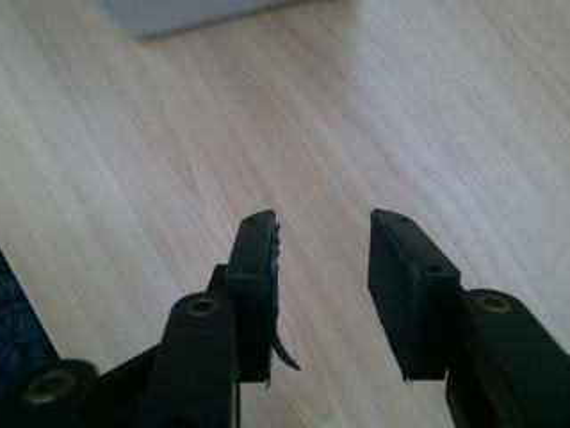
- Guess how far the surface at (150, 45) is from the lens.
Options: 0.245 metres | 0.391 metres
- 0.245 metres
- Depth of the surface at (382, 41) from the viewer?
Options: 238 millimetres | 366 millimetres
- 238 millimetres
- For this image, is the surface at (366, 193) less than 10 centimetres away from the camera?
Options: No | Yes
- No
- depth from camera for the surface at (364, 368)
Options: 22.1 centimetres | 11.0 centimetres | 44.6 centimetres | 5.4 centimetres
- 22.1 centimetres
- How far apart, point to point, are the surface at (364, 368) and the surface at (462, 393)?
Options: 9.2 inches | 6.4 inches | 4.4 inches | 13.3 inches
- 6.4 inches
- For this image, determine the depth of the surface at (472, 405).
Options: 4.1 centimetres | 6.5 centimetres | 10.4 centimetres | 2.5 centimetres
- 6.5 centimetres
